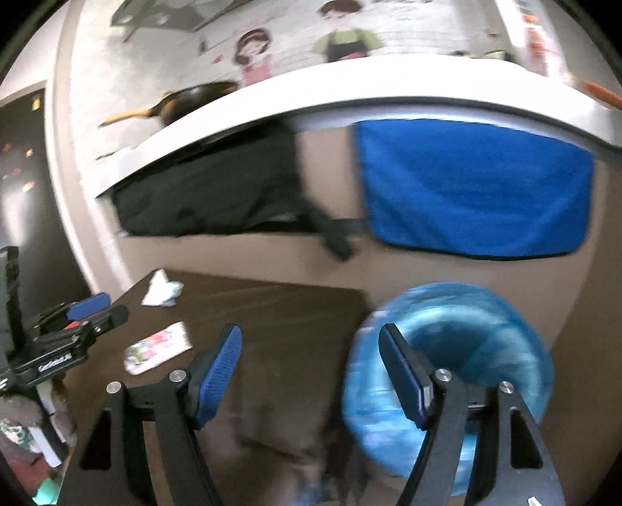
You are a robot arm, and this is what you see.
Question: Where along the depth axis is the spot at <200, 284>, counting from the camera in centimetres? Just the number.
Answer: 48.3

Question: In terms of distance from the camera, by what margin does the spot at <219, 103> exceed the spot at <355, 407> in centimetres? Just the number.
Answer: 7.6

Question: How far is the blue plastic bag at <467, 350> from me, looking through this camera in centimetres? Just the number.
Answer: 28.2

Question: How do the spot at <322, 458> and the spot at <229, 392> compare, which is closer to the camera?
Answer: spot at <322, 458>

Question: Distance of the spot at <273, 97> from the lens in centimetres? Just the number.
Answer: 25.2

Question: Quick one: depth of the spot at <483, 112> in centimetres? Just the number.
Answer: 18.9

